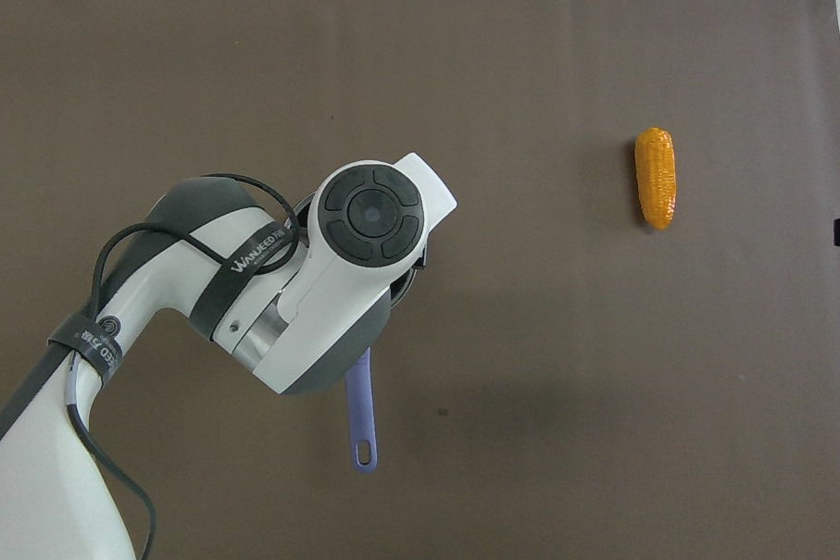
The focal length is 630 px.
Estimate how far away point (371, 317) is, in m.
0.447
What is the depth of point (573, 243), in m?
0.884
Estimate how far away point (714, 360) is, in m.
0.860
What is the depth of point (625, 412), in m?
0.855
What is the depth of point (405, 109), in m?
0.906
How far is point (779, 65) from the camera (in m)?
0.925
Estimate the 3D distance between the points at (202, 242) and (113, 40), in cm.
61.2
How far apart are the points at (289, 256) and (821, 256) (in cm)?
83.8
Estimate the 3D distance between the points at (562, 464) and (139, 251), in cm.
66.9
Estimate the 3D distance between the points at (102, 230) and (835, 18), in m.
1.106
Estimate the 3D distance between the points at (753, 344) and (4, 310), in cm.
101.5
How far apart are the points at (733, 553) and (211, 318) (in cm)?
80.3
